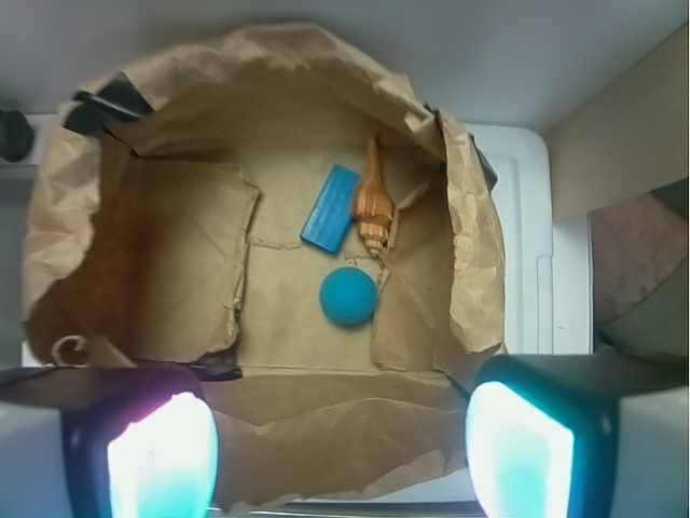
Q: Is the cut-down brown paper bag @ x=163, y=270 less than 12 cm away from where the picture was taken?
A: No
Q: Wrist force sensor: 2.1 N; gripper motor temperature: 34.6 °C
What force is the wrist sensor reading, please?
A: 2.1 N
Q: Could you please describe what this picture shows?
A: A robot's gripper is held over an open brown paper bag containing a blue ball, a flat blue block and an orange-brown spiral seashell.
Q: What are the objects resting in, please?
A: An open brown paper bag
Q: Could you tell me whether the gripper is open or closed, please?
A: The gripper is open.
